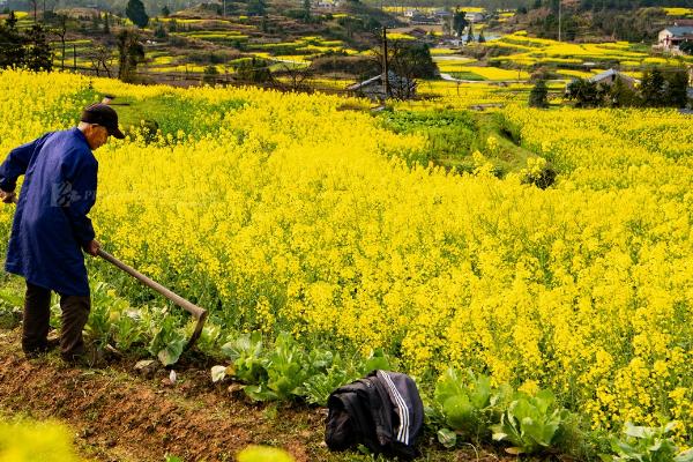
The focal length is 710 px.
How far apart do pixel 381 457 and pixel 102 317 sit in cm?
282

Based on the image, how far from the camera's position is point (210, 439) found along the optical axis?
172 inches

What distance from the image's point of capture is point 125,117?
63.2 feet

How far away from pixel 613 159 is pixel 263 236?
15719 mm

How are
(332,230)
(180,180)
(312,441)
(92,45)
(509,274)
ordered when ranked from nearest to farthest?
(312,441)
(509,274)
(332,230)
(180,180)
(92,45)

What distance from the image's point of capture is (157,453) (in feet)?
14.3

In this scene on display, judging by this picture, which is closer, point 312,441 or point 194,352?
point 312,441

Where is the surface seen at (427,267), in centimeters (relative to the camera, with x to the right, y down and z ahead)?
(87, 39, 757)

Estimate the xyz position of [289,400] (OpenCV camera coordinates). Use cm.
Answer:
(-39, 114, 480)

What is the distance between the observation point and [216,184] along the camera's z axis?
10836mm

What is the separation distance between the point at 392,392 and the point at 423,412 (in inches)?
9.9

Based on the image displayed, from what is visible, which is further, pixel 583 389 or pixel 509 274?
pixel 509 274

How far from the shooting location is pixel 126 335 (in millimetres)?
5637

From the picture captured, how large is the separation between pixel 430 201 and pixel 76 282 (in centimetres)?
553

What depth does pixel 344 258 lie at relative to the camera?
26.6 feet

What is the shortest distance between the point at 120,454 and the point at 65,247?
1.59 metres

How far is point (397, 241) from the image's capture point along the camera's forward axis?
7945 mm

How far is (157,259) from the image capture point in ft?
26.0

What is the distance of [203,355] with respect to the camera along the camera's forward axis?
18.3 ft

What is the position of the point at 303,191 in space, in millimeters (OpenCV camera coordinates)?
(-650, -598, 10680)

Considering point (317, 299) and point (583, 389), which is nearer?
point (583, 389)

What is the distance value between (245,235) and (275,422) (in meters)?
3.10

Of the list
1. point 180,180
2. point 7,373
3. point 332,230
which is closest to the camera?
point 7,373
